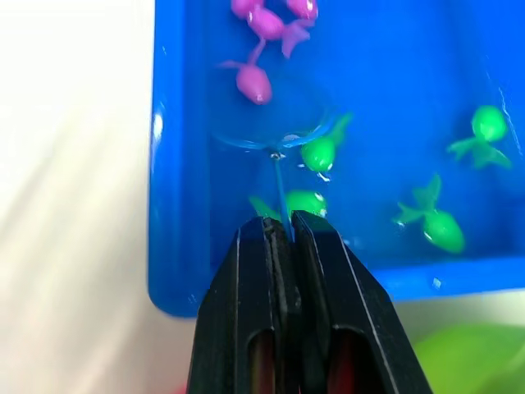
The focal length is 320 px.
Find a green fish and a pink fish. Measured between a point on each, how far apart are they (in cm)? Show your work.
Green fish: at (317, 153), depth ≈ 16.2 cm
Pink fish: at (252, 81), depth ≈ 16.8 cm
Gap in the image plane ≈ 5.1 cm
Depth gap = 16.8 - 16.2 = 0.6 cm
Total distance = sqrt(gap in the image plane^2 + depth gap^2) = sqrt(5.1^2 + 0.6^2) = 5.1 cm
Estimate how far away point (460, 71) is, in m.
0.193
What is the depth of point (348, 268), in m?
0.066
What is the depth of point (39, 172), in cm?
18.5
